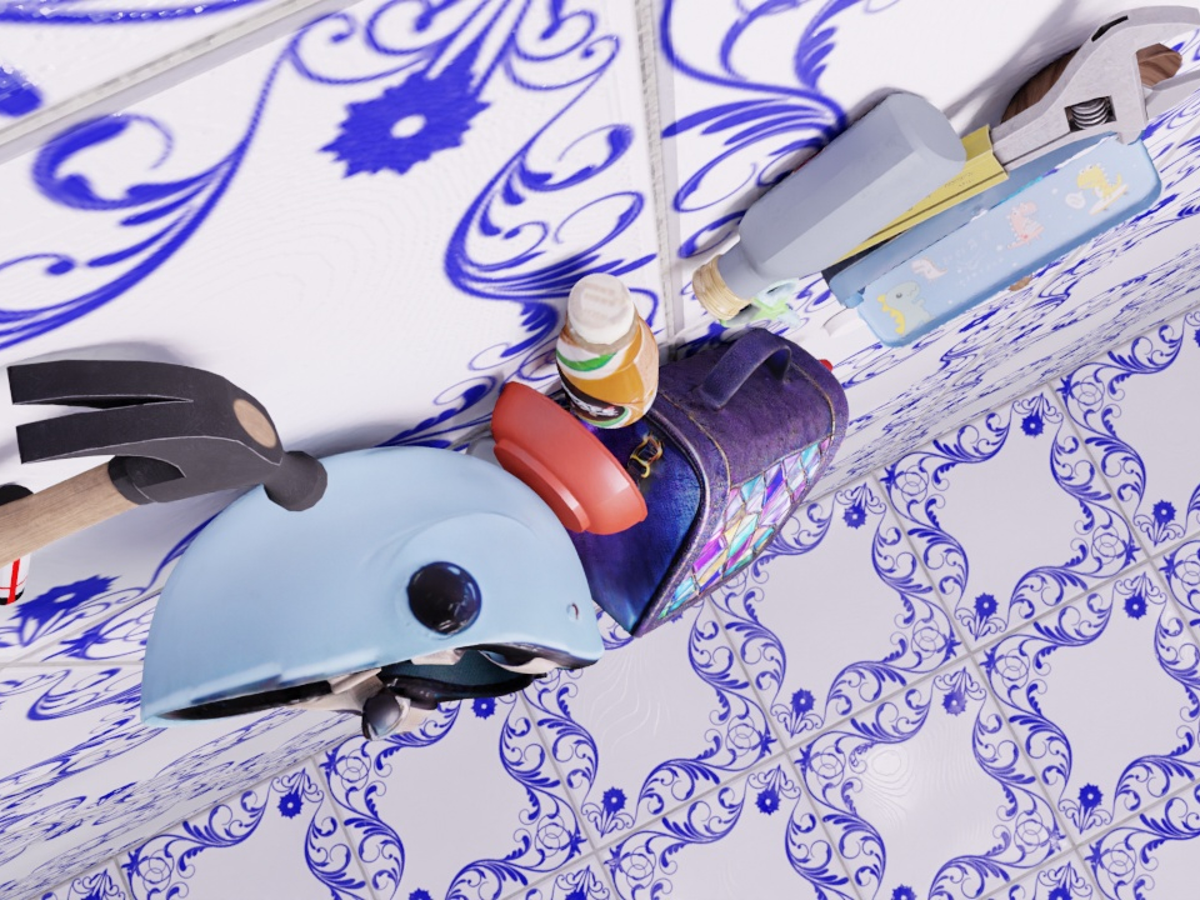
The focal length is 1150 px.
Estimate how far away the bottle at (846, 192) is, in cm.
62.7
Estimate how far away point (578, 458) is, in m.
0.702
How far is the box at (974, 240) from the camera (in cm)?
73.3
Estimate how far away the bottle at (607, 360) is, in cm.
64.5
